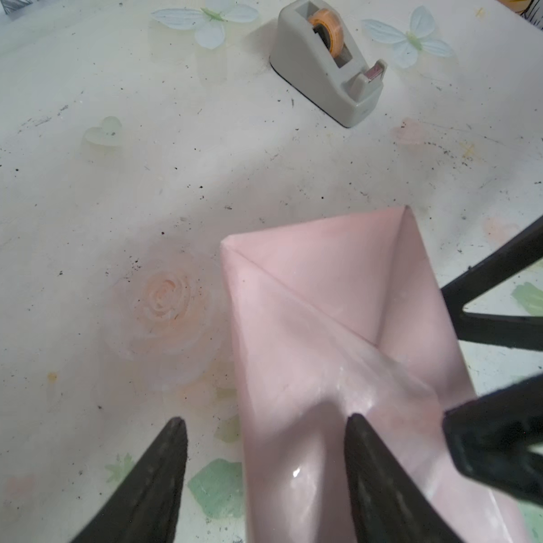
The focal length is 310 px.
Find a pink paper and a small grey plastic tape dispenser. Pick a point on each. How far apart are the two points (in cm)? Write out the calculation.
Pink paper: pixel (345, 344), depth ≈ 10.0 cm
Small grey plastic tape dispenser: pixel (336, 82), depth ≈ 29.0 cm
Offset across the image ≈ 18.9 cm
Depth offset = 29.0 - 10.0 = 19.0 cm
Distance = sqrt(offset across the image^2 + depth offset^2) = sqrt(18.9^2 + 19.0^2) = 26.8 cm
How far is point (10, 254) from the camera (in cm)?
23.4
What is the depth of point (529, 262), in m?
0.12
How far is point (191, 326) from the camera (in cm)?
22.9
